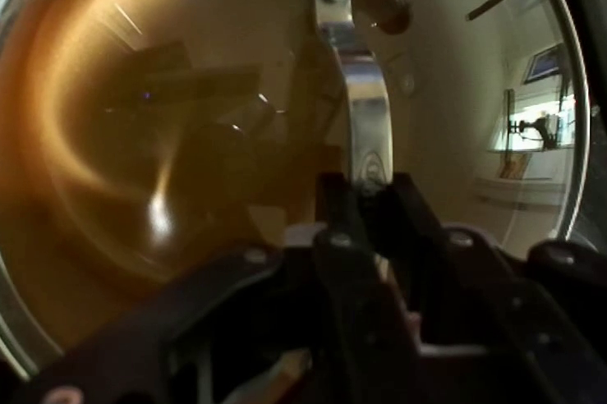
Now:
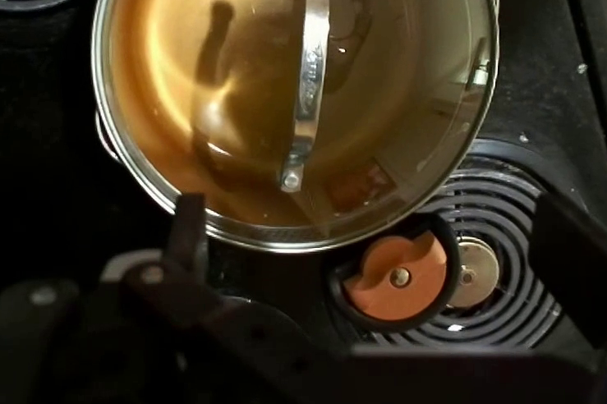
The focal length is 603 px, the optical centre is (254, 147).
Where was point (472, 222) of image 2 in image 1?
hidden
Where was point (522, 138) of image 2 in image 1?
hidden
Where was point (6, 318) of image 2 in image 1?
on the gripper
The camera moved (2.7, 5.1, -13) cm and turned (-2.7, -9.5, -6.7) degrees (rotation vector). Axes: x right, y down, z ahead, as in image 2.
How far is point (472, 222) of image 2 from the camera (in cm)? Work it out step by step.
Match in image 1: hidden, so can't triangulate
Depth: about 50.7 cm
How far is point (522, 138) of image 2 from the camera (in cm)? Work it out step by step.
Match in image 1: hidden, so can't triangulate
Depth: about 49.7 cm
